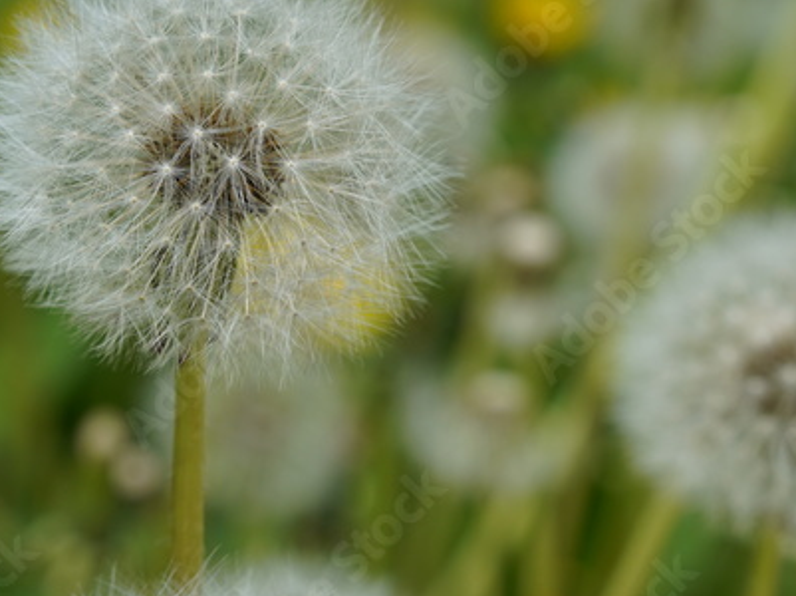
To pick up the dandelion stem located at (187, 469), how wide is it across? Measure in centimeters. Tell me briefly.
Close to 0.3 cm.
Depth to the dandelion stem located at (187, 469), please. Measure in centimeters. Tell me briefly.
26.5 cm.
